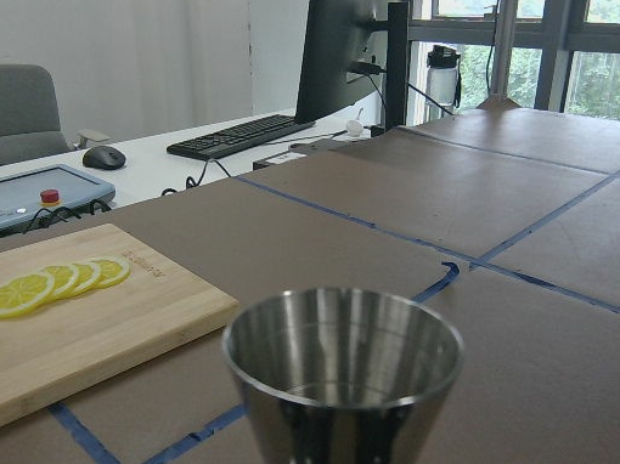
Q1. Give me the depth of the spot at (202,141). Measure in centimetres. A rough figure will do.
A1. 137 centimetres

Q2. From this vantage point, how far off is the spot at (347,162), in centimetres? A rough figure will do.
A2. 91 centimetres

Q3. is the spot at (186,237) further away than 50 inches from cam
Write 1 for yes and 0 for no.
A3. 0

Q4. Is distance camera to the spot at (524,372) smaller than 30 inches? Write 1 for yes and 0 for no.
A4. 1

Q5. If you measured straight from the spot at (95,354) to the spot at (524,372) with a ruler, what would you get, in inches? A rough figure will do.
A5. 12 inches

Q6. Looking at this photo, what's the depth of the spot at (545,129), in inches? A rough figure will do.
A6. 44 inches

